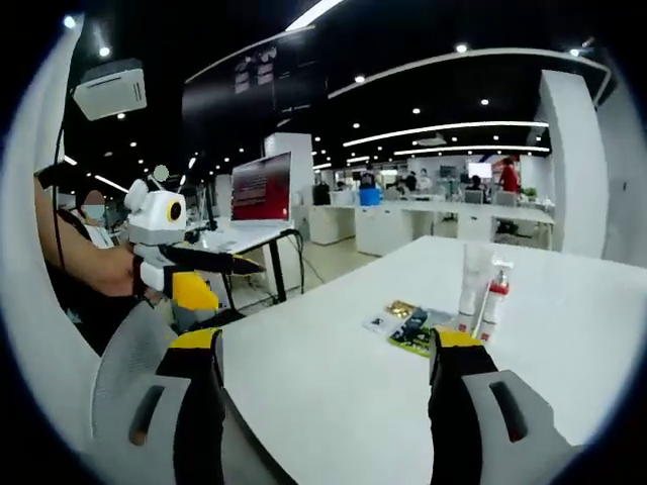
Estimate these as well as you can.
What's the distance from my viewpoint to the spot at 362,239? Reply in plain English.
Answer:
3.20 metres from the camera.
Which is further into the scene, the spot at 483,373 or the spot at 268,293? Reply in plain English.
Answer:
The spot at 268,293.
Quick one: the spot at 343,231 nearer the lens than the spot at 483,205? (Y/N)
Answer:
N
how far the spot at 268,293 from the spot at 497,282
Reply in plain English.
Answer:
Just about 1.99 metres.
